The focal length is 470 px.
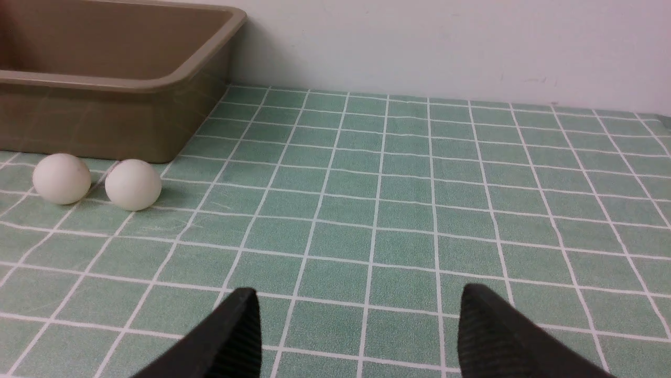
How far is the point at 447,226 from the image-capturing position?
1.237 ft

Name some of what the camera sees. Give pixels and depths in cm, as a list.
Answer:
- box (105, 86): 35.2 cm

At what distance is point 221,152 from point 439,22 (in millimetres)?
275

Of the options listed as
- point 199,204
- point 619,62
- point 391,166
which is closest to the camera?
point 199,204

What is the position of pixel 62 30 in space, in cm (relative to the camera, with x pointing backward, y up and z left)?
(-54.7, 19.1, 32.5)

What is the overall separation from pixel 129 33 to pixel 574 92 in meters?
0.515

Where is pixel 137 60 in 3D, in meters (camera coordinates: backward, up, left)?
(-0.556, 0.160, 0.242)

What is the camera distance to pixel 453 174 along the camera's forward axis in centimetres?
43.7

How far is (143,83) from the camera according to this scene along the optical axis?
35.8 centimetres

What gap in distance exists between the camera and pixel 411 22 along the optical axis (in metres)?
0.525

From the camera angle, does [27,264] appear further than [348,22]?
No

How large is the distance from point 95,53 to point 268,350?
1.485 ft

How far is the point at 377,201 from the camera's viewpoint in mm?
400

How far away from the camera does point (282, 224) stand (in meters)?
0.371

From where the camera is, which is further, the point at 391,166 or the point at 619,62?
the point at 619,62

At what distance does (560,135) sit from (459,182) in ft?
0.513

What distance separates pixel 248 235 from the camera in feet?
1.178

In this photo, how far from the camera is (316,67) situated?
56.7 centimetres
